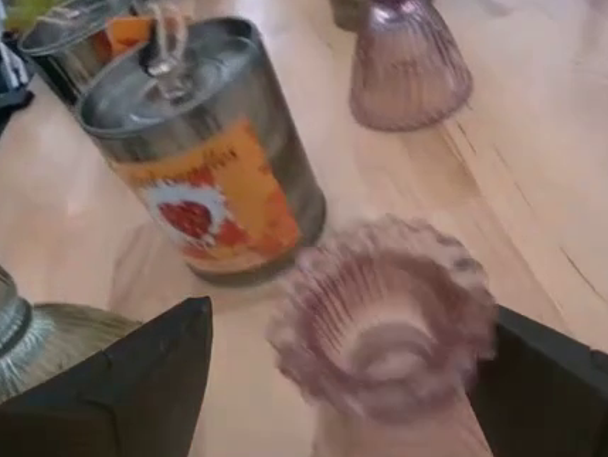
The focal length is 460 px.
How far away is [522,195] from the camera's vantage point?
19.9cm

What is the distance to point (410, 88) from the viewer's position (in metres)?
0.24

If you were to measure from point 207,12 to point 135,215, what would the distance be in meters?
0.28

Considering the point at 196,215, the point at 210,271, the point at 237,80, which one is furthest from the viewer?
the point at 210,271

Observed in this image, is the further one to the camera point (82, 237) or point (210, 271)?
point (82, 237)

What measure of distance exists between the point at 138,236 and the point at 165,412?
0.20 meters

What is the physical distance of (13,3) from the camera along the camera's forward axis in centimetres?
40.8

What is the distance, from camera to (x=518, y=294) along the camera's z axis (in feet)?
0.56

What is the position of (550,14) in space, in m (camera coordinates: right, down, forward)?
(0.148, -0.128, 0.280)

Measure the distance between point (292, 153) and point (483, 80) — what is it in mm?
137

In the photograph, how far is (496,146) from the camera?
0.22m

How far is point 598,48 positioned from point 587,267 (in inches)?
5.68

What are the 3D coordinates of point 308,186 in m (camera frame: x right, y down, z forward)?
(0.002, -0.018, 0.203)

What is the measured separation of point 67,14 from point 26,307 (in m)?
0.20

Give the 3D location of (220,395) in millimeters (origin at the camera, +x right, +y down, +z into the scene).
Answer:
(-33, 65, 178)

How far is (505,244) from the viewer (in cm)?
18.5

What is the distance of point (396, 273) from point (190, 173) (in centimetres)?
9.2

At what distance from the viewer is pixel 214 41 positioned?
7.17 inches

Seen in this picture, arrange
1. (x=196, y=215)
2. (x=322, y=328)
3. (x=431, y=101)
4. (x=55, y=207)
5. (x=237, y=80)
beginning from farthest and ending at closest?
(x=55, y=207)
(x=431, y=101)
(x=196, y=215)
(x=237, y=80)
(x=322, y=328)

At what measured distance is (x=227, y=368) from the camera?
0.607 feet

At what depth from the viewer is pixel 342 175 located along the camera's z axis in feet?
0.79

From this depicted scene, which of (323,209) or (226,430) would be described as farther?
(323,209)

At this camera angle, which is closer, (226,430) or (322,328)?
(322,328)
